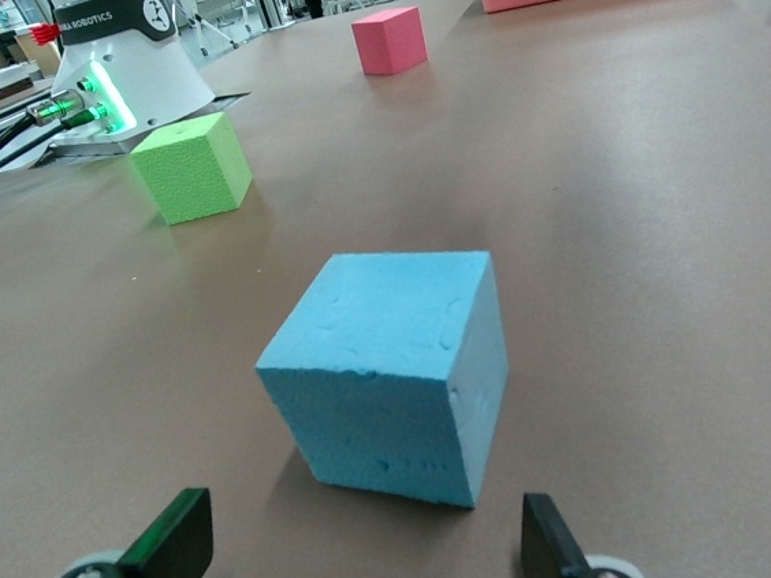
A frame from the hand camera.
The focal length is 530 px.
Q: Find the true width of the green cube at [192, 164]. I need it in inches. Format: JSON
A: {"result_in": 3.1}
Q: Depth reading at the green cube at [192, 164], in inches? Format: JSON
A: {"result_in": 15.5}
